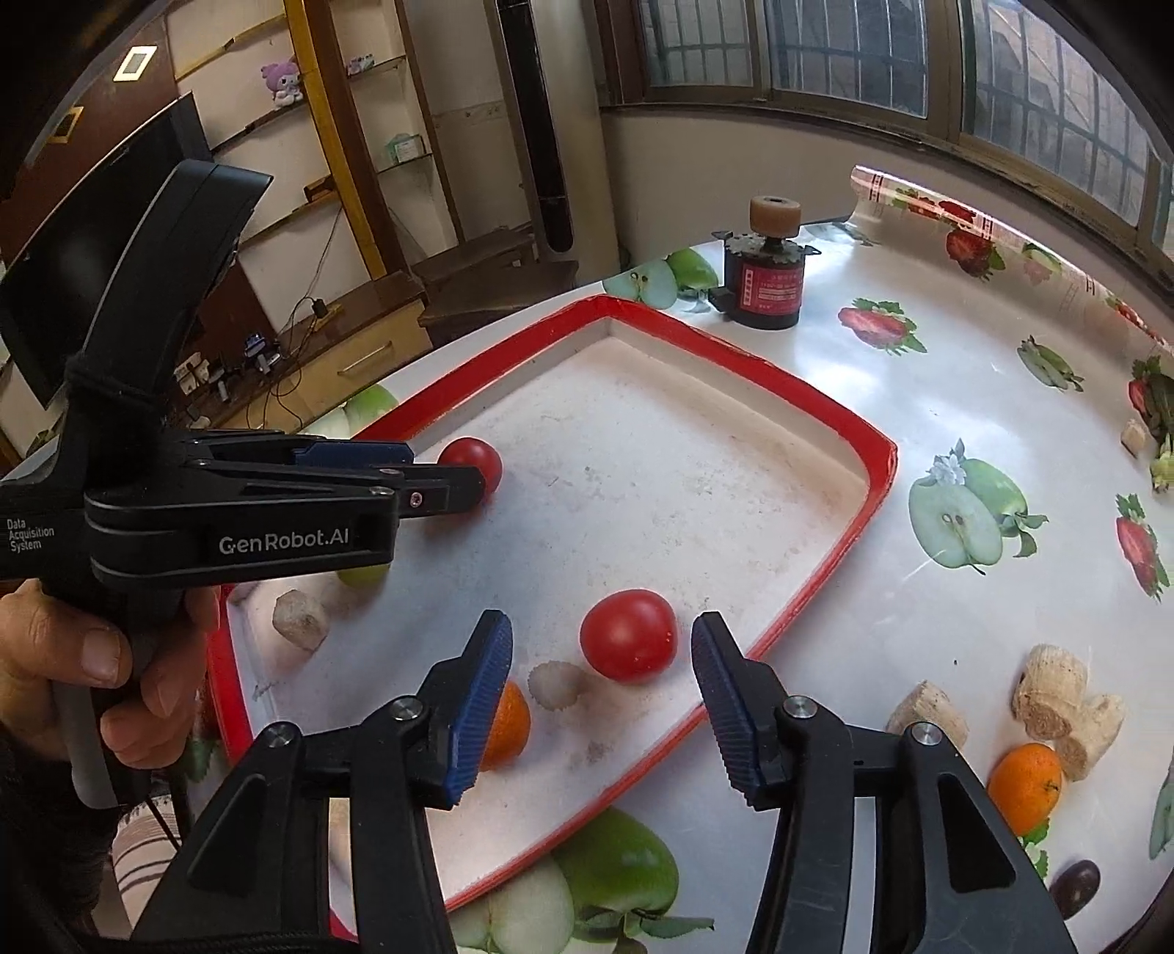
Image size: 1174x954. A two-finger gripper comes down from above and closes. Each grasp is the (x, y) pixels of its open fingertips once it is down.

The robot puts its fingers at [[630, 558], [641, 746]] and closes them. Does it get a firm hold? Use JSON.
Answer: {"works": true}

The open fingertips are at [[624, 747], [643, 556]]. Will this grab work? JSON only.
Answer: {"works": true}

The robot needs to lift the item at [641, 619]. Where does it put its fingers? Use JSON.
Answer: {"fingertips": [[555, 658], [704, 632]]}

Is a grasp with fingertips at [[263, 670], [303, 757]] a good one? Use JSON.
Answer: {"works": false, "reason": "misses"}

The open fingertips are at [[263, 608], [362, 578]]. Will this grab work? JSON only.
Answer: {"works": false, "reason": "slips"}

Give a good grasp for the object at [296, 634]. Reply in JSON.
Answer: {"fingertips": [[286, 664], [331, 584]]}

